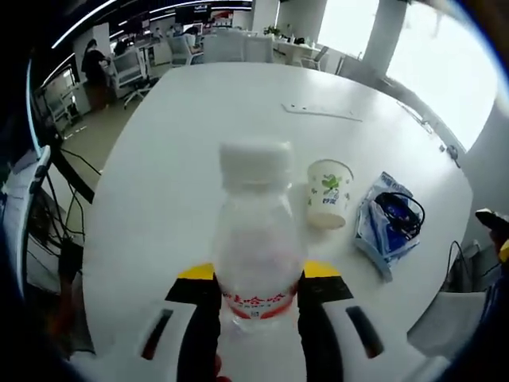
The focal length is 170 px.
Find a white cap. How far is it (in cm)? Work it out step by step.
Pixel: (255, 162)
Endpoints: (255, 140), (256, 185)
Size in the image = √((256 - 255)² + (185 - 140)²) = 45 px
True size ≈ 1.7 cm
Distance = focal length × true size / size in the image = 170 × 1.7 / 45 = 6.4 cm
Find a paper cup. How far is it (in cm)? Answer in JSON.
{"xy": [329, 177], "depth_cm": 21.0}
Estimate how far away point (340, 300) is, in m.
0.059
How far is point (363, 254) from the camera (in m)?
0.208
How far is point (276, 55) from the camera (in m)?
3.846
